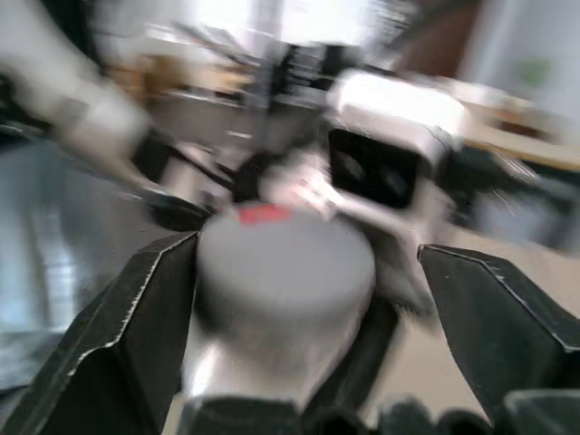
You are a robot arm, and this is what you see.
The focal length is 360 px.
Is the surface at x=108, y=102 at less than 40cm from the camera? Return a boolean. True
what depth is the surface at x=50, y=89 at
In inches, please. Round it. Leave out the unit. 9
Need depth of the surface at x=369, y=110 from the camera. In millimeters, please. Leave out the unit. 127
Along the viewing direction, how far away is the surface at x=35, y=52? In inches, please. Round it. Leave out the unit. 9
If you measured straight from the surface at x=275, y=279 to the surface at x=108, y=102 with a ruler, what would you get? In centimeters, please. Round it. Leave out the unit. 23
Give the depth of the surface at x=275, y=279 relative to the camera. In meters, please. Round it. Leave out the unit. 0.09
